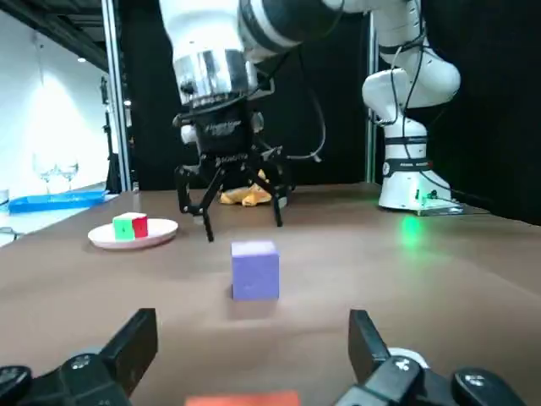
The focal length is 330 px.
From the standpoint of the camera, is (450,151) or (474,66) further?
(450,151)

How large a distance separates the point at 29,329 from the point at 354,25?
162.8 centimetres

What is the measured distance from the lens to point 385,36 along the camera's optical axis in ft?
2.92

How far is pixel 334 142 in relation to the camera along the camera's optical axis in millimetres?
1584

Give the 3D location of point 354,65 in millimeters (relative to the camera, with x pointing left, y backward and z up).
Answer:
(-386, -1526, 664)

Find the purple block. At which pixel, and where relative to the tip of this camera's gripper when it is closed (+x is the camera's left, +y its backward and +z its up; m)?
(254,269), offset (0.013, -0.259, -0.027)

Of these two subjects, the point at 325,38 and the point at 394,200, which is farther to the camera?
the point at 325,38

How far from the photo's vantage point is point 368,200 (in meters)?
1.13

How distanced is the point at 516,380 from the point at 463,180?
2.591 feet

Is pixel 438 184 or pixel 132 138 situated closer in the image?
pixel 438 184

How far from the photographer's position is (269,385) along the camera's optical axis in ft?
0.88

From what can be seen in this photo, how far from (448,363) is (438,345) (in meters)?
0.03

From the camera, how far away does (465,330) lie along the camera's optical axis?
1.112 feet

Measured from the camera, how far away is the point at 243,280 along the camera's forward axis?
41.7 centimetres

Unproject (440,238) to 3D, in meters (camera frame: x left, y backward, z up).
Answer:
(-0.341, -0.658, -0.063)

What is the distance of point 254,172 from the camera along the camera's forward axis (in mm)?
512

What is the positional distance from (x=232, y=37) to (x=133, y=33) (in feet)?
3.89

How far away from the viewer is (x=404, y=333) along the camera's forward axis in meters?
0.34
